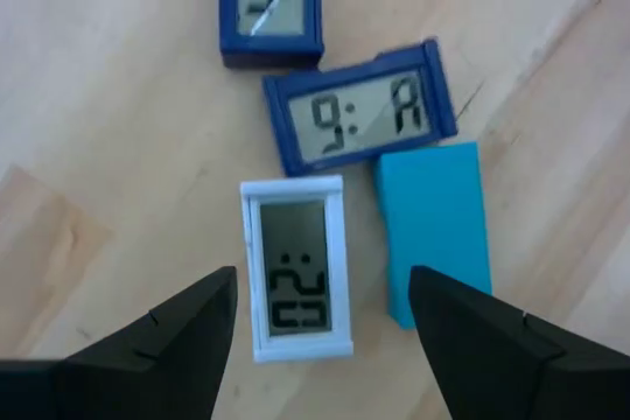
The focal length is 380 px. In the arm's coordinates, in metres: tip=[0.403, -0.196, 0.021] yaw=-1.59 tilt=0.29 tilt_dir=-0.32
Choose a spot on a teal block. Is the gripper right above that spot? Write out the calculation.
Teal block: at (427, 179)
Going straight down, the gripper lands at: (316, 264)
Gap right in the image ≈ 0.037 m
Gap up in the image ≈ 0.029 m
Image right, in the arm's axes = (cos(yaw), sin(yaw)) = (cos(-1.59), sin(-1.59)) = (-0.019, -1.000)
Image up, in the arm's axes = (-sin(yaw), cos(yaw)) = (1.000, -0.019)
Move = gap right × image right + gap up × image up = 0.037 × (-0.019, -1.000) + 0.029 × (1.000, -0.019) = (0.028, -0.038) m
New position = tip + move = (0.403, -0.196) + (0.028, -0.038) = (0.431, -0.234) m
Distance to move = √(0.028² + (-0.038)²) = 0.047 m
Lined up (within 0.02 m)? 0.047 ≥ 0.02, so no
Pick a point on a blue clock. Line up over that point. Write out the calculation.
Blue clock: at (368, 110)
Going straight down, the gripper lands at: (316, 264)
Gap right in the image ≈ 0.017 m
Gap up in the image ≈ 0.052 m
Image right, in the arm's axes = (cos(yaw), sin(yaw)) = (cos(-1.59), sin(-1.59)) = (-0.019, -1.000)
Image up, in the arm's axes = (-sin(yaw), cos(yaw)) = (1.000, -0.019)
Move = gap right × image right + gap up × image up = 0.017 × (-0.019, -1.000) + 0.052 × (1.000, -0.019) = (0.052, -0.018) m
New position = tip + move = (0.403, -0.196) + (0.052, -0.018) = (0.455, -0.214) m
Distance to move = √(0.052² + (-0.018)²) = 0.055 m
Lined up before the move (within 0.02 m)? 0.055 ≥ 0.02, so no
